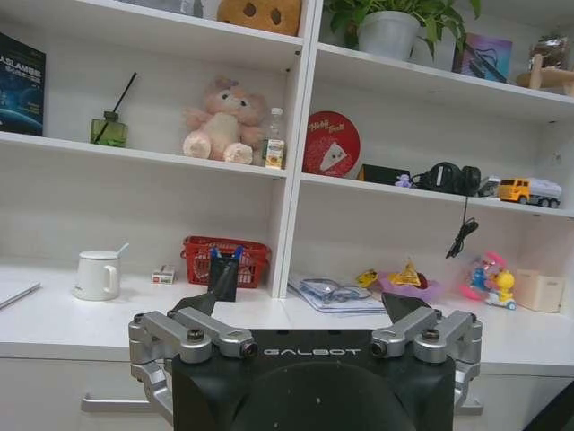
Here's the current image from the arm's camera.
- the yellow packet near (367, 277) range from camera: 109.7 cm
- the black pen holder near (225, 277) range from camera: 82.2 cm
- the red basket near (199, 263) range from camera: 93.3 cm
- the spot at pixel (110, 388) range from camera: 54.5 cm
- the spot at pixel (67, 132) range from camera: 98.4 cm
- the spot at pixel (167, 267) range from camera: 100.3 cm
